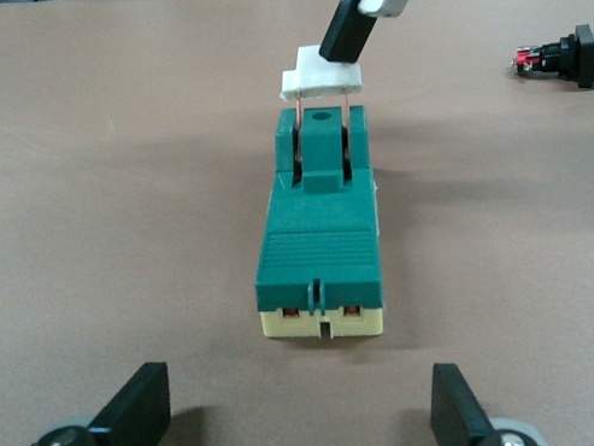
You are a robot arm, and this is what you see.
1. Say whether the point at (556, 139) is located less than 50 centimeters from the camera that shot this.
Yes
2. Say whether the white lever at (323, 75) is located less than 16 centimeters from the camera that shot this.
No
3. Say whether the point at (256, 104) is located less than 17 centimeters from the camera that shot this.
No
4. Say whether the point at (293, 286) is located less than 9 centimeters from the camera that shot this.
No
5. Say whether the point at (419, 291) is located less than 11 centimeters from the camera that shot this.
No
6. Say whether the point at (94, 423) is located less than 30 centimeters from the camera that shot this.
Yes
